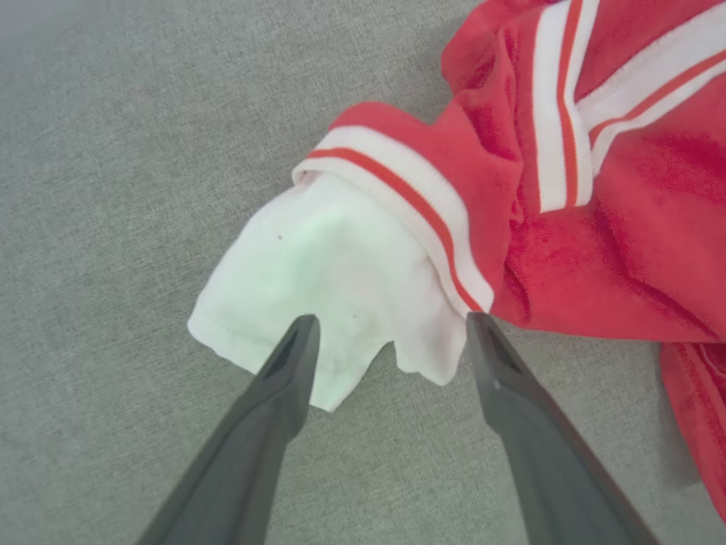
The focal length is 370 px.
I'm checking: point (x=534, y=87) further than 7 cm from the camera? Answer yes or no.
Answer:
yes
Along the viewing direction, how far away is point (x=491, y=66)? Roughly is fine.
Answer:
Approximately 14 cm.
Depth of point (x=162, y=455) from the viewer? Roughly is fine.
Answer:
Maybe 18 cm.
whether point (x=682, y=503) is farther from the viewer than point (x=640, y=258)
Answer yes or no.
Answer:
yes
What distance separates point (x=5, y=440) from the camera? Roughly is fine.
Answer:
The camera is 19 cm from point (x=5, y=440).
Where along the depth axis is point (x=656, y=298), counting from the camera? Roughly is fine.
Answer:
About 12 cm from the camera.
